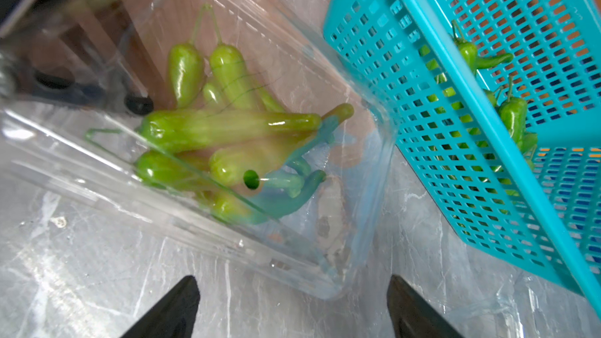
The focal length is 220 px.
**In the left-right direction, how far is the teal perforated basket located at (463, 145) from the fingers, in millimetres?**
136 millimeters right

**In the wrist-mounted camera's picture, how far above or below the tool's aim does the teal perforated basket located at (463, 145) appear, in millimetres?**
18 millimeters up

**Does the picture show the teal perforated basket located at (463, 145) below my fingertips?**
no

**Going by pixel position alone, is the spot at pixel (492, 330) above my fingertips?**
no

